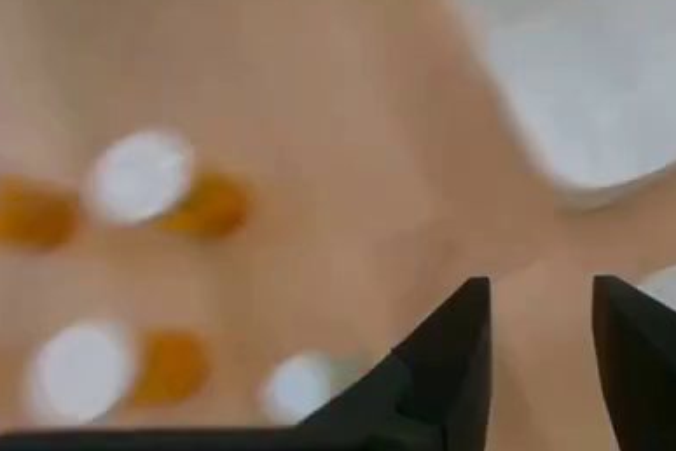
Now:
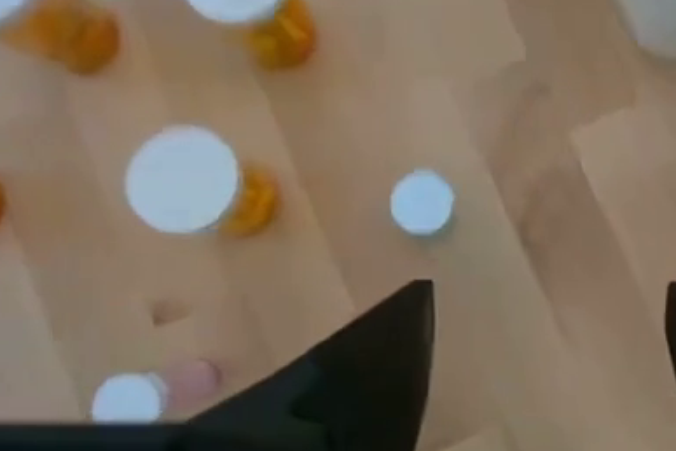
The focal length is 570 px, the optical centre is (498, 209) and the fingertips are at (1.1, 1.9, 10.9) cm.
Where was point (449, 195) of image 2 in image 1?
[326, 378]
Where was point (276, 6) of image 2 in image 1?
[177, 202]
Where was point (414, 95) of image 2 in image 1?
[333, 257]
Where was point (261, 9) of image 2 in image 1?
[164, 206]
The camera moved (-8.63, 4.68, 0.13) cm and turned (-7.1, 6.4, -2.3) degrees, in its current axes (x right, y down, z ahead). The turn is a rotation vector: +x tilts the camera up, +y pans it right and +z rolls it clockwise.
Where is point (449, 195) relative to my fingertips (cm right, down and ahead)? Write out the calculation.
Match in image 1: (326, 378)
Lens distortion: small
Without the rotation = (326, 378) rotated by (7.1, -6.4, 2.3) degrees = (254, 300)
Parallax in x = 254 - 449 = -195 px
Pixels from centre = 254 - 498 = -244 px
Depth = (focal length * move right - pixels from centre * move ahead) / parallax = (570 * (-8.63) - (-244) * 0.13) / (-195) = (-4919.1 - (-31.72)) / (-195) = -4887.38 / (-195) = 25.1 cm
Right of the camera = (x - centre x) * depth / focal length = (449 - 498) * 25.1 / 570 = -2.2 cm
Down from the camera = (y - centre y) * depth / focal length = (195 - 209) * 25.1 / 570 = -0.6 cm
From the fingertips = (right, down, depth) - fingertips = (-2.2, -0.6, 25.1) - (1.1, 1.9, 10.9) = (-3.3, -2.5, 14.2) cm
Between the fingers? no
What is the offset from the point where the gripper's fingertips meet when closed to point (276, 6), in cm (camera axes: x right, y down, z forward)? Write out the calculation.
Match in image 1: (177, 202)
Lens distortion: small
Without the rotation = (177, 202) rotated by (7.1, -6.4, 2.3) degrees = (85, 112)
Parallax in x = 85 - 276 = -191 px
Pixels from centre = 85 - 498 = -413 px
Depth = (focal length * move right - pixels from centre * move ahead) / parallax = (570 * (-8.63) - (-413) * 0.13) / (-191) = (-4919.1 - (-53.69)) / (-191) = -4865.41 / (-191) = 25.5 cm
Right of the camera = (x - centre x) * depth / focal length = (276 - 498) * 25.5 / 570 = -9.9 cm
Down from the camera = (y - centre y) * depth / focal length = (6 - 209) * 25.5 / 570 = -9.1 cm
From the fingertips = (right, down, depth) - fingertips = (-9.9, -9.1, 25.5) - (1.1, 1.9, 10.9) = (-11.0, -11.0, 14.6) cm
Between the fingers? no
